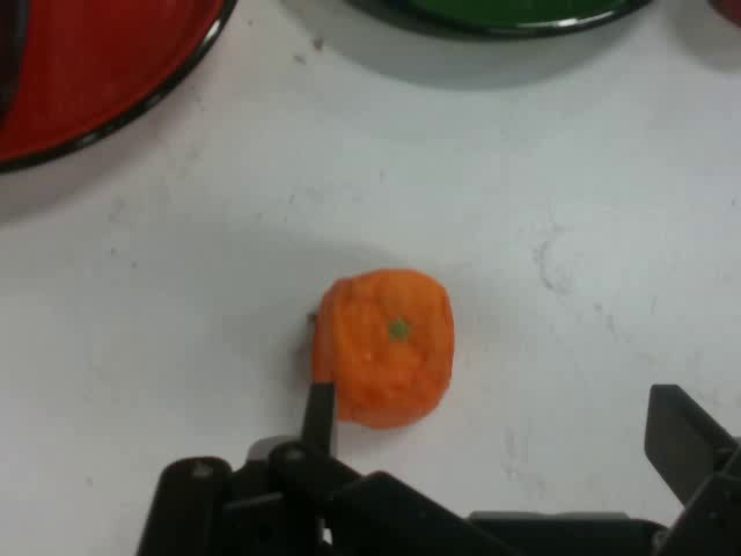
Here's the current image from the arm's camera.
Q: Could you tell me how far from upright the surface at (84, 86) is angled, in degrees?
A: 88
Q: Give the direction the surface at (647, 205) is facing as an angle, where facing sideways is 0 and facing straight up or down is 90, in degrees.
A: 90
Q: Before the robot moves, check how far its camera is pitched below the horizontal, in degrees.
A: 75
